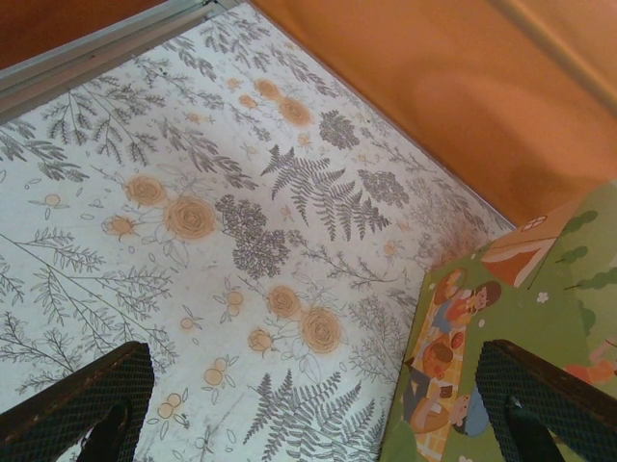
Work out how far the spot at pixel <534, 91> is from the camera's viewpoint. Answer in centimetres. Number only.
46.3

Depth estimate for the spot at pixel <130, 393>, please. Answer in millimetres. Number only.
85

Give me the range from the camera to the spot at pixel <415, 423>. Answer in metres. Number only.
0.280

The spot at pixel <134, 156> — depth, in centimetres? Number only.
31.6

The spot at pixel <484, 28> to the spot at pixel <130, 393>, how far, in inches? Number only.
20.2

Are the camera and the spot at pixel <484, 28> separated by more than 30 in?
No

